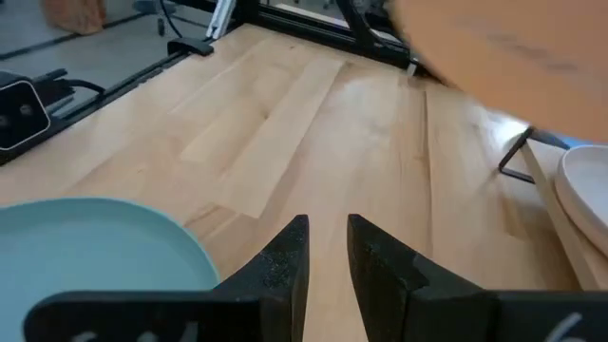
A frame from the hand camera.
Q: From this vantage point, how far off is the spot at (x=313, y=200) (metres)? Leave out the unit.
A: 0.264
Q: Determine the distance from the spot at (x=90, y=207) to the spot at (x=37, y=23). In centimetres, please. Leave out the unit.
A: 270.6
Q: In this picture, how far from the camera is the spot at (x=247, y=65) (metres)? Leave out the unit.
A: 0.433
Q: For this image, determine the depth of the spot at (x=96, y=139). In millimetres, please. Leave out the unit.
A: 269
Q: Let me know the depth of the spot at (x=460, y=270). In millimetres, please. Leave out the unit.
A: 238
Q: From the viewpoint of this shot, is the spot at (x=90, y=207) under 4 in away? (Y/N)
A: N
